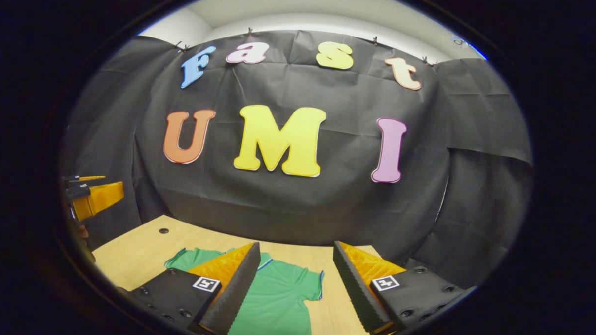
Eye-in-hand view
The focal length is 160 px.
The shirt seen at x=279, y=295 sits 0.30 m from the camera.
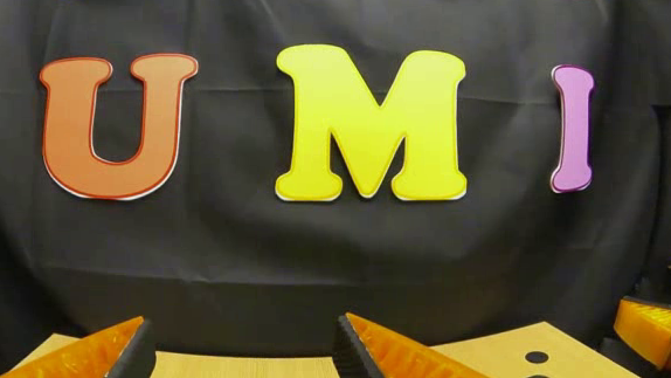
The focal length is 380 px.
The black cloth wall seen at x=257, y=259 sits 0.61 m from the camera.
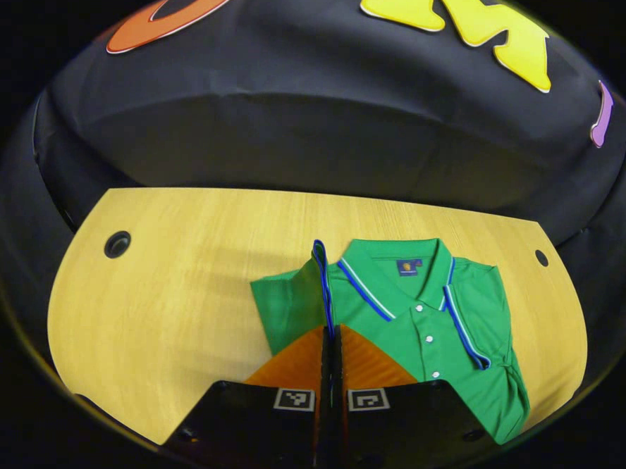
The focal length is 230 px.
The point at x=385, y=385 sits 0.07 m from the camera.
